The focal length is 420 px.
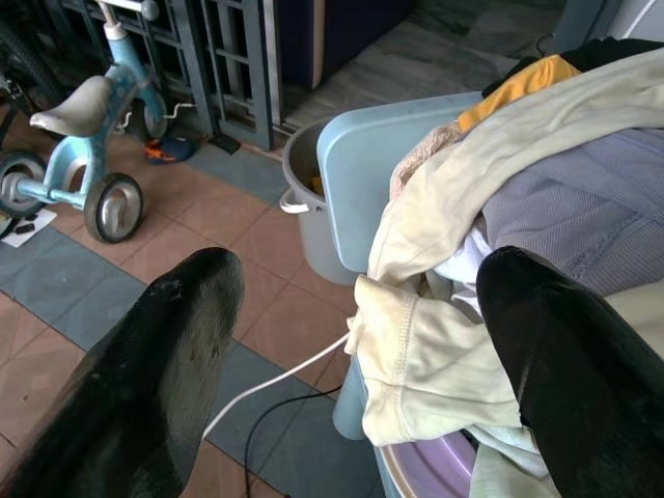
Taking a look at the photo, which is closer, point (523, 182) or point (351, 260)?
point (523, 182)

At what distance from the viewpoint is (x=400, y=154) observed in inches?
15.60

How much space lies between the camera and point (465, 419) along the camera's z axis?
23.3cm

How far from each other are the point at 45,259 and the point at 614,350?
4.025ft

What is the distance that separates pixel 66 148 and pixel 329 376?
838 millimetres

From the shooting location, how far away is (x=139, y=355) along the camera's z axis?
6.0cm

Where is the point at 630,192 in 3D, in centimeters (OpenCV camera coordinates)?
(14.7, -2.7, 21.3)

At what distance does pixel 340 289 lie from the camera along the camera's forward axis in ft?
3.348

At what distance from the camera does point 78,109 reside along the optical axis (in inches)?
39.57

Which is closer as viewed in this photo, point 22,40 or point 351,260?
point 351,260

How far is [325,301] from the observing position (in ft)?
3.288

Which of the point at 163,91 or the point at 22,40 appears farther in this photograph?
the point at 163,91

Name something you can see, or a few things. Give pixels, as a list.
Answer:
- white cord (275, 380)

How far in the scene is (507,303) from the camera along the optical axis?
8.9 cm

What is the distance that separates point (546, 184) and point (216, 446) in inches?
31.38

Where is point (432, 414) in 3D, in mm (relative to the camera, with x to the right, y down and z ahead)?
(54, 94, 238)

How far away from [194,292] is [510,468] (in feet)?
0.748

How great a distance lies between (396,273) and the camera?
318mm
